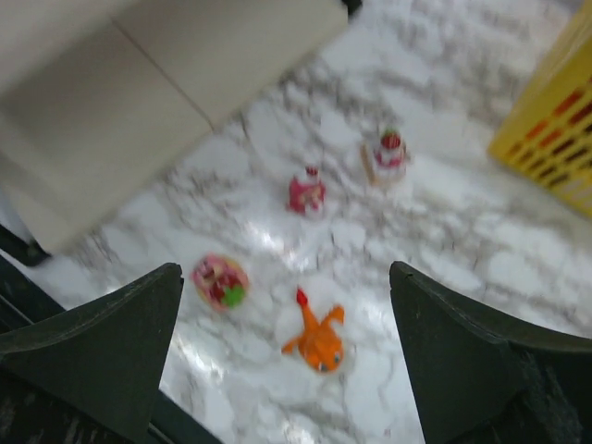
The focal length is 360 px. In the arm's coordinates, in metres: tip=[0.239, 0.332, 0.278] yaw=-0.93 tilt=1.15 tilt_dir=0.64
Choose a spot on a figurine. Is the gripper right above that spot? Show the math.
Figurine: at (220, 281)
Going straight down, the gripper lands at: (293, 307)
Error right in the picture ≈ -0.071 m
Error up in the picture ≈ 0.023 m
Picture right, in the arm's axes = (cos(yaw), sin(yaw)) = (cos(-0.93), sin(-0.93)) = (0.598, -0.802)
Picture up, in the arm's axes = (-sin(yaw), cos(yaw)) = (0.802, 0.598)
Move = error right × picture right + error up × picture up = -0.071 × (0.598, -0.802) + 0.023 × (0.802, 0.598) = (-0.024, 0.071) m
New position = tip + move = (0.239, 0.332) + (-0.024, 0.071) = (0.215, 0.403) m
Length of the move = √((-0.024)² + 0.071²) = 0.075 m
Lined up (within 0.02 m)? 0.075 ≥ 0.02, so no
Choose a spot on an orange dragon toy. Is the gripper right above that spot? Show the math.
Orange dragon toy: at (319, 344)
Going straight down, the gripper lands at: (293, 307)
Error right in the picture ≈ 0.025 m
Error up in the picture ≈ -0.037 m
Picture right, in the arm's axes = (cos(yaw), sin(yaw)) = (cos(-0.93), sin(-0.93)) = (0.598, -0.802)
Picture up, in the arm's axes = (-sin(yaw), cos(yaw)) = (0.802, 0.598)
Move = error right × picture right + error up × picture up = 0.025 × (0.598, -0.802) + (-0.037) × (0.802, 0.598) = (-0.015, -0.042) m
New position = tip + move = (0.239, 0.332) + (-0.015, -0.042) = (0.224, 0.290) m
Length of the move = √((-0.015)² + (-0.042)²) = 0.045 m
Lined up (within 0.02 m)? 0.045 ≥ 0.02, so no
